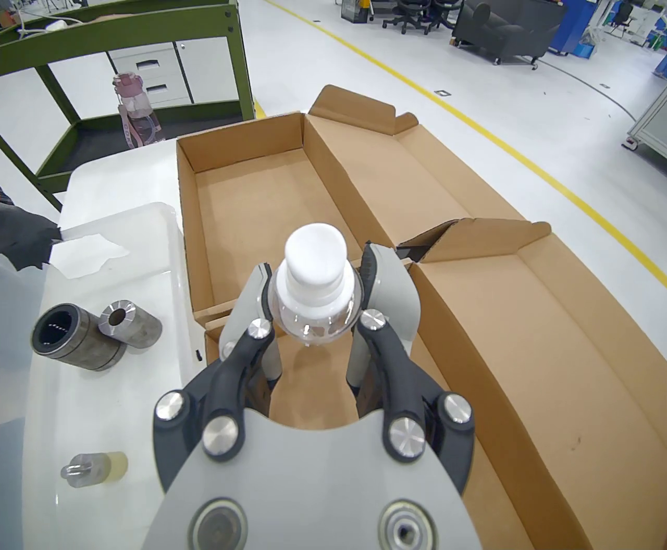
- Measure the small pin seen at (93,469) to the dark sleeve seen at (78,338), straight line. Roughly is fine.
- around 11cm
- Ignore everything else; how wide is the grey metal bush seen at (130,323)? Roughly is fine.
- around 4cm
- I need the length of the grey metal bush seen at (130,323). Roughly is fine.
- around 6cm
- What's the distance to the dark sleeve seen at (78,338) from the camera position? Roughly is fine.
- around 22cm
